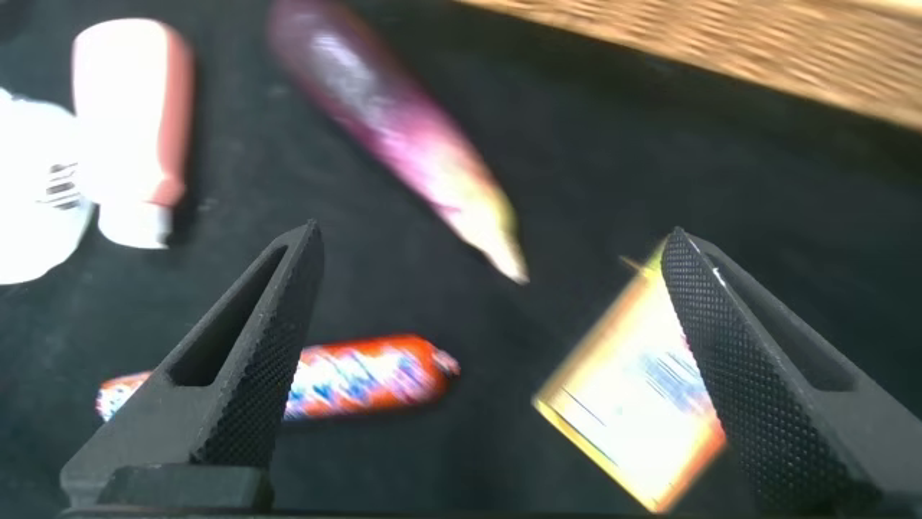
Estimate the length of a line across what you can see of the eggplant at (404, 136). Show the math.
True size ≈ 3.5 cm
Edge pixels: (382, 161), (436, 103)
Apparent size = √((436 − 382)² + (161 − 103)²) = 79 px
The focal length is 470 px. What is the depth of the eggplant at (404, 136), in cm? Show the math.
Depth = focal length × true size ÷ apparent size = 470 × 3.5 ÷ 79 = 20.8 cm
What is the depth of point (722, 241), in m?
0.205
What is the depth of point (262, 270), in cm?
10.4
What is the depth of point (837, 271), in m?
0.197
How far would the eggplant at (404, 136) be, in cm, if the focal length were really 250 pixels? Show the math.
Depth = focal length × true size ÷ apparent size = 250 × 3.5 ÷ 79 = 11.1 cm
